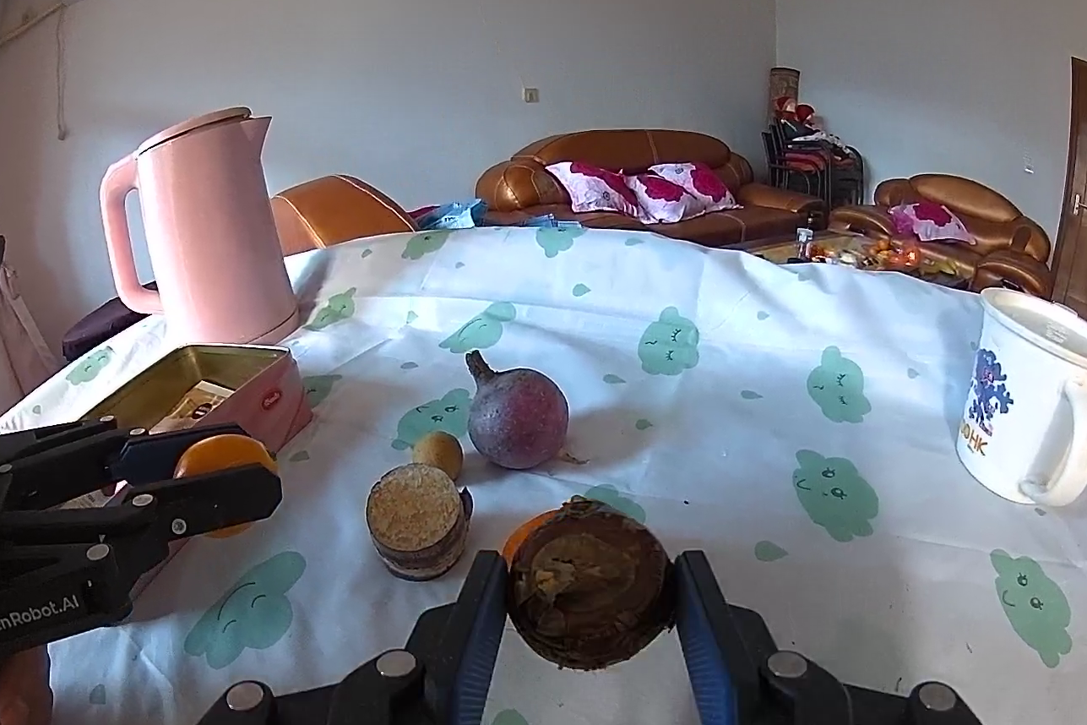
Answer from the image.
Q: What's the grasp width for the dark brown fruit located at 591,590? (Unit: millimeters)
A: My estimate is 36 millimeters.
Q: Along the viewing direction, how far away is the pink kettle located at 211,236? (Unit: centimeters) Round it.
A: Estimated at 34 centimeters.
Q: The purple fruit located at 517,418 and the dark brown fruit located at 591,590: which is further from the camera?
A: The purple fruit, by depth.
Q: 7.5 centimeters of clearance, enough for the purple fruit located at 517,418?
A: Yes.
